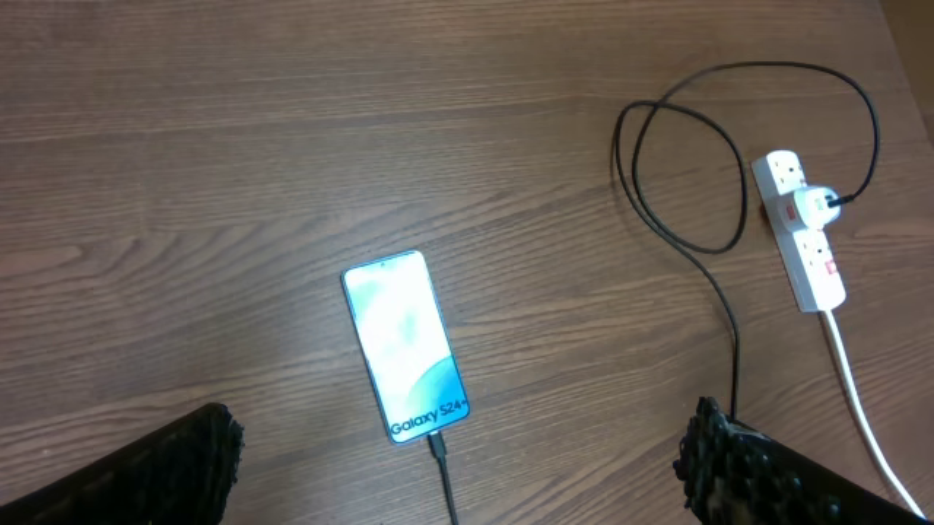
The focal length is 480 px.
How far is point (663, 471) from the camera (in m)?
0.488
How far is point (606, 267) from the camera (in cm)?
51.3
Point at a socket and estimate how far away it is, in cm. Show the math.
Location: (815, 279)
Edges: (772, 152), (825, 309)
Size in pixels = √((825 - 772)² + (309 - 152)²) = 166 px
Physical size ≈ 20.6 cm
Depth = focal length × physical size / size in pixels = 480 × 20.6 / 166 = 59.6 cm
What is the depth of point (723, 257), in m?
0.571
